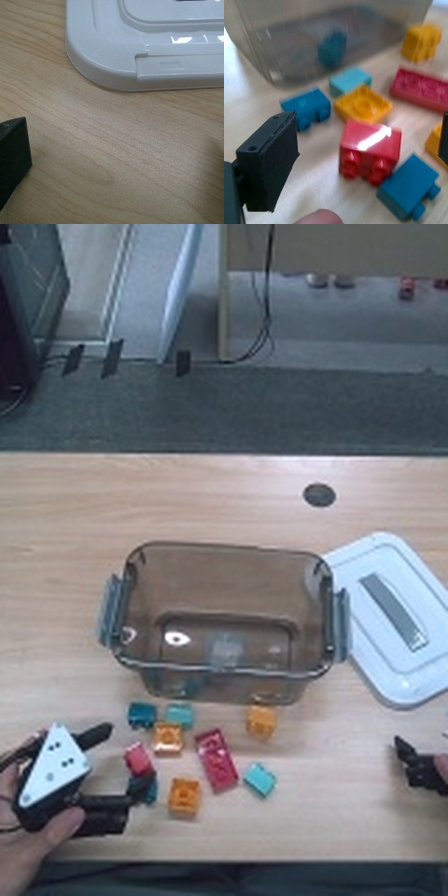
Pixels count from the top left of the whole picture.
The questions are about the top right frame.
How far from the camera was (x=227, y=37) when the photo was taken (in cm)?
23.5

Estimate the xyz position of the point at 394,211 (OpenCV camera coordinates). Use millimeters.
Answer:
(32, 55, 109)

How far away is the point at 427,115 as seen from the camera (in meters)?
0.161

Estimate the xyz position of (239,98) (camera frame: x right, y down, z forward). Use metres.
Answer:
(-0.079, -0.011, 0.172)

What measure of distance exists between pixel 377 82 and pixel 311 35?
76 millimetres

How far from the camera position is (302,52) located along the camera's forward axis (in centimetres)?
15.0

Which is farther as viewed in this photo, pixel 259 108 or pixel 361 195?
pixel 259 108

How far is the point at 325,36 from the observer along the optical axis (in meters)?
0.151

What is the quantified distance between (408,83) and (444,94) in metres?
0.031

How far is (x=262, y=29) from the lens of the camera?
13.0cm

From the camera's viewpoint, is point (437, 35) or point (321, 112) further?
point (437, 35)

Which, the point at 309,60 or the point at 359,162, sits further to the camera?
the point at 309,60

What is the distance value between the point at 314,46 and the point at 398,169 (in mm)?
103

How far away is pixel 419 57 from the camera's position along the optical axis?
20.1cm

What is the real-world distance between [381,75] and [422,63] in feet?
0.171

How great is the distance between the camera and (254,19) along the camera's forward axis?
4.93 inches

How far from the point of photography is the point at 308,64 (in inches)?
6.33

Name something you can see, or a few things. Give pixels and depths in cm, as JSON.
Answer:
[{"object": "red brick", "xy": [369, 148], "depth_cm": 10.6}]
